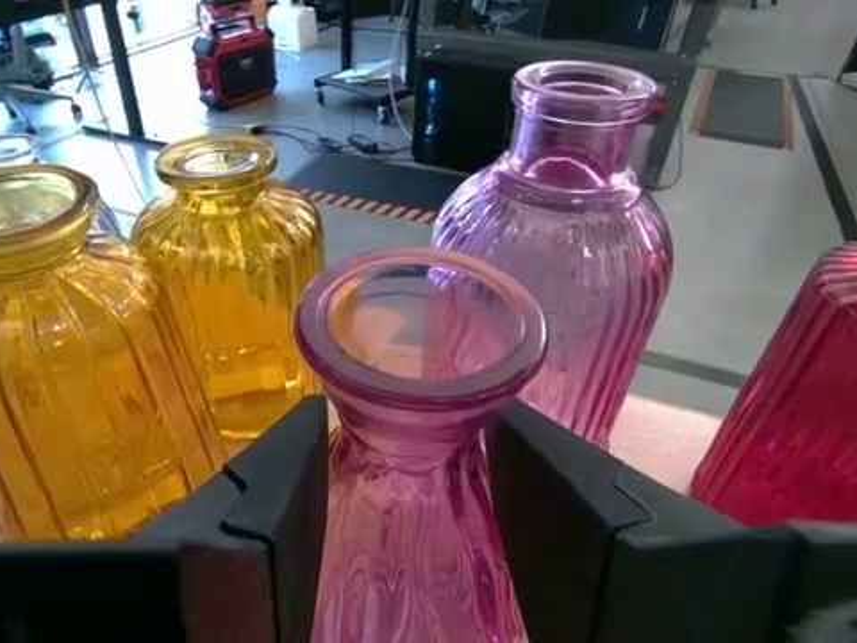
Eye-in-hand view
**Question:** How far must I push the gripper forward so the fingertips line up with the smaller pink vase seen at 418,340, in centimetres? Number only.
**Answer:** 0.7

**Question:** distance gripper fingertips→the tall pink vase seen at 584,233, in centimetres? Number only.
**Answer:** 5.9

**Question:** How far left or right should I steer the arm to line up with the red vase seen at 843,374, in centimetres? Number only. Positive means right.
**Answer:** +10.0

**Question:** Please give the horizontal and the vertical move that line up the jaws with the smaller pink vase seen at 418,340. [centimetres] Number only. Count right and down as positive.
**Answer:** +0.1, -1.3

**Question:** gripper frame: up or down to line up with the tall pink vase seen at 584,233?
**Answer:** up

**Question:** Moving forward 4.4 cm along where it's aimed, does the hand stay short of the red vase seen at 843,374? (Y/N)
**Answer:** N

